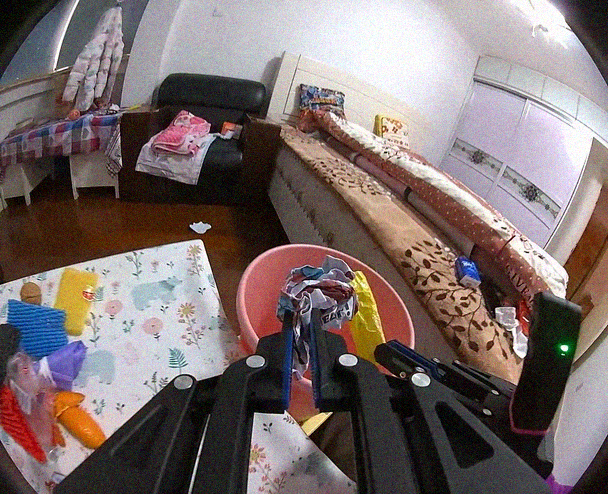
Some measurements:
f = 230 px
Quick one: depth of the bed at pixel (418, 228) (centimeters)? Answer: 59.8 centimeters
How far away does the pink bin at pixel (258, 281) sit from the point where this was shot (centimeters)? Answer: 28.8 centimeters
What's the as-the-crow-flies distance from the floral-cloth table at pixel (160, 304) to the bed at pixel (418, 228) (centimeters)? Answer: 62.8 centimeters
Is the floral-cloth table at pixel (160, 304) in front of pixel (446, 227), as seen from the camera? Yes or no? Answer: yes
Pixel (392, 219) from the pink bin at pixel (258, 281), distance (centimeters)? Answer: 46.3 centimeters
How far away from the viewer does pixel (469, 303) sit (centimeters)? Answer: 39.2 centimeters
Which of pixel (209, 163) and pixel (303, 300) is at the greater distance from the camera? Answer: pixel (209, 163)
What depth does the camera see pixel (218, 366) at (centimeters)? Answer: 20.0 centimeters
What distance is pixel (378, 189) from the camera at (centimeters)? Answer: 78.6 centimeters
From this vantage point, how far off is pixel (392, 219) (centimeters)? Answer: 61.0 centimeters
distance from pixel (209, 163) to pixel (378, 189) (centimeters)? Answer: 87.4 centimeters
